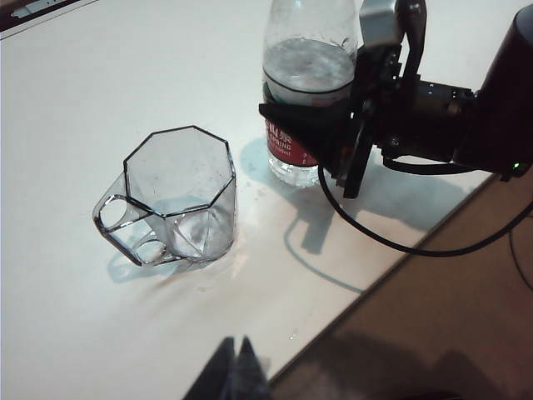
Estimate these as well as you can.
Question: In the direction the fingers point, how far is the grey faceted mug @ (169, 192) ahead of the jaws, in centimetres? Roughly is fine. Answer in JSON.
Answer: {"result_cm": 24}

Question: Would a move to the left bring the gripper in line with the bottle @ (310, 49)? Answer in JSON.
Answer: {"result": false}

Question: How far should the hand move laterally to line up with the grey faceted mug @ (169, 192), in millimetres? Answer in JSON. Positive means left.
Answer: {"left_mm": 90}

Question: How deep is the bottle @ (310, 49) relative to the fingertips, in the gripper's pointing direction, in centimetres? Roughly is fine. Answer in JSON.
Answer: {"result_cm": 22}

